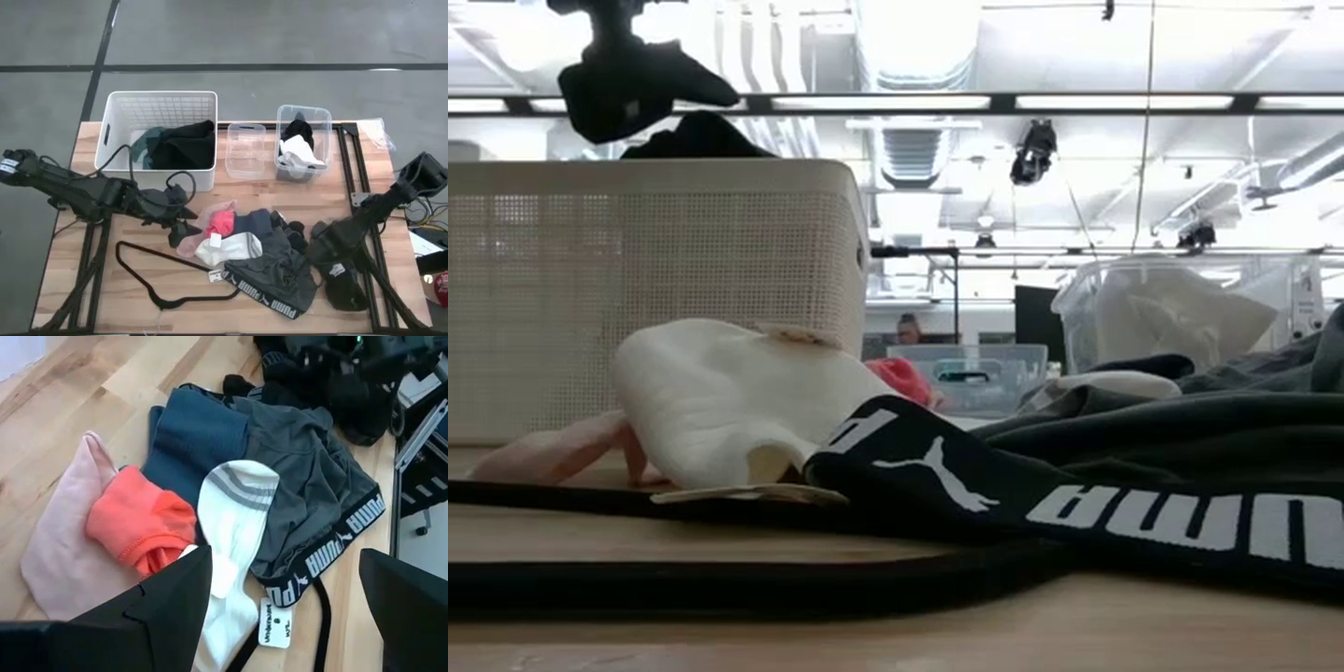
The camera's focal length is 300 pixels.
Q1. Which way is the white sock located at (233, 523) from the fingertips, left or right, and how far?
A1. 1.5 in to the left

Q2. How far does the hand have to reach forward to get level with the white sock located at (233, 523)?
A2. 7.9 in

